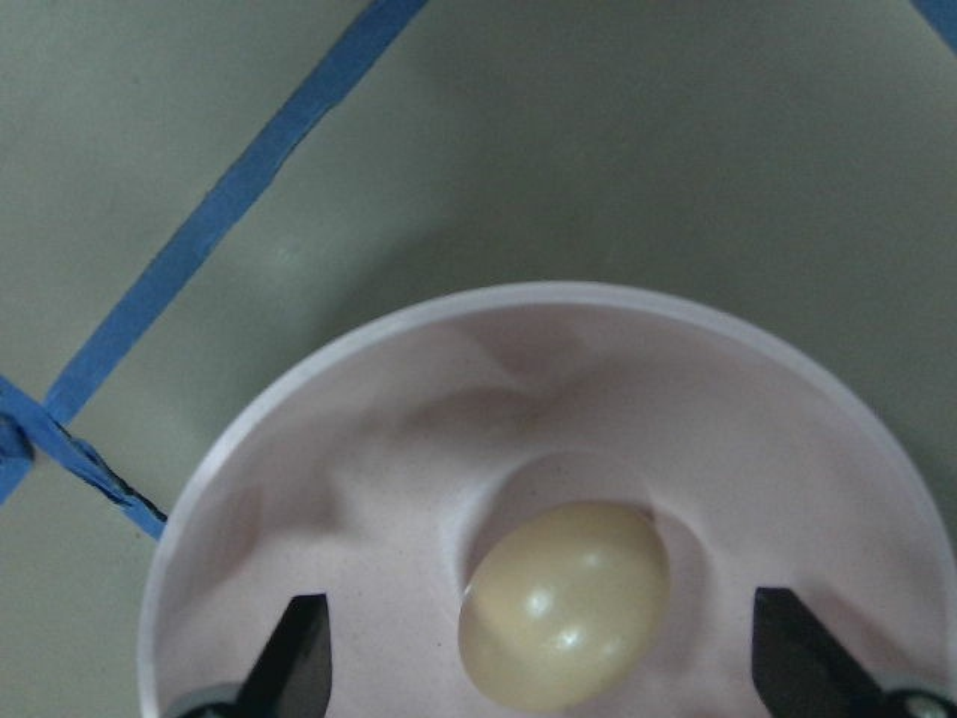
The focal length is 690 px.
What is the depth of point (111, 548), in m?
0.195
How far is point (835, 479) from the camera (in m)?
0.136
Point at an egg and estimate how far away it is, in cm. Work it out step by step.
Location: (565, 597)
Opposite edges: (461, 658), (665, 556)
Span in the image = sqrt((665 - 461)**2 + (658 - 556)**2) = 228 px
Physical span ~ 5.6 cm
Depth = focal length * physical span / span in the image = 690 * 5.6 / 228 = 16.9 cm
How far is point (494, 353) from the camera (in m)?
0.160
